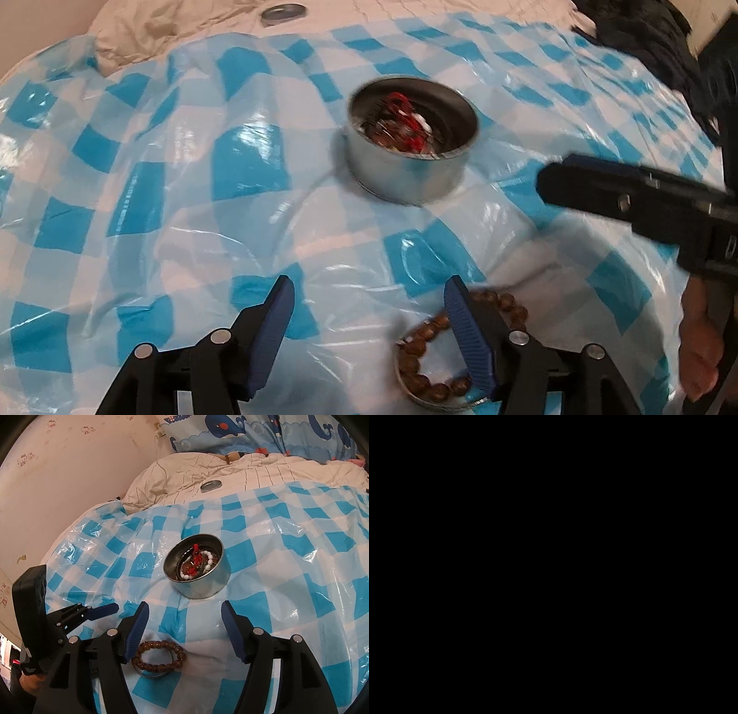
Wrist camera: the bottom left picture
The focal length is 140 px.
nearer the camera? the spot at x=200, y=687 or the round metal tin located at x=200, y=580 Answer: spot at x=200, y=687
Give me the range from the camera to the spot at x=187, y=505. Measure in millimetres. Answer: 444
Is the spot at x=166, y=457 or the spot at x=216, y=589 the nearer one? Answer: spot at x=216, y=589
